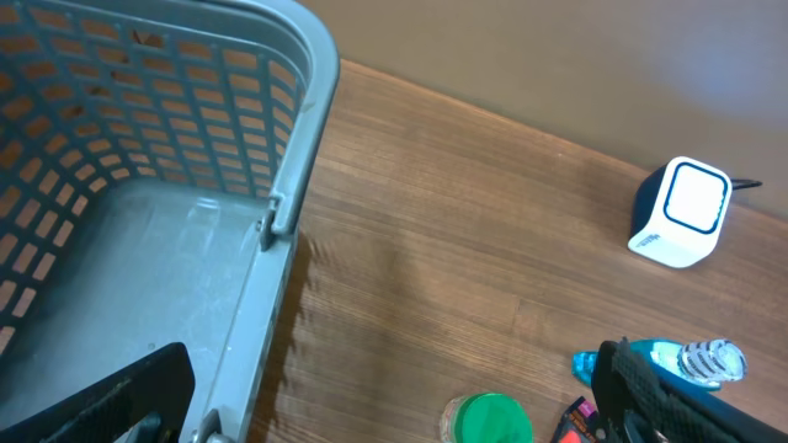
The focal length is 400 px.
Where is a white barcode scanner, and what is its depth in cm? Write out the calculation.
Position in the image: (682, 197)
Opposite edges: (663, 264), (694, 160)
Span in pixels = √((694 - 663)² + (264 - 160)²) = 109 px
Real span ≈ 14.2 cm
Distance = focal length · real span / span in pixels = 400 · 14.2 / 109 = 52.1 cm
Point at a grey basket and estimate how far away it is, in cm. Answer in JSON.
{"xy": [168, 92], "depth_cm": 33.6}
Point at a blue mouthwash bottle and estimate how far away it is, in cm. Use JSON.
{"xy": [707, 362], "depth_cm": 32.0}
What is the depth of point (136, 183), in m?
0.47
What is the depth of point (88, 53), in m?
0.31
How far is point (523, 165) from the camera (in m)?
0.59
